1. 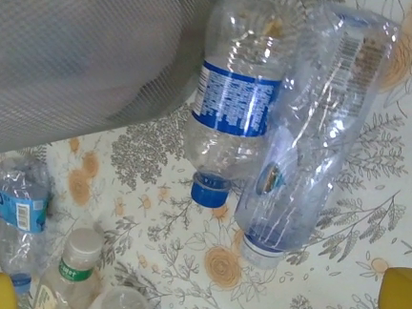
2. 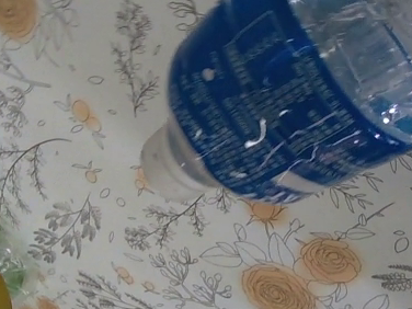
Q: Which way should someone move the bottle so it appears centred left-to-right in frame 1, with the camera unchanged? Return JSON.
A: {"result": "left"}
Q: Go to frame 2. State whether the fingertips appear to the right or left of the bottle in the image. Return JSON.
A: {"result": "left"}
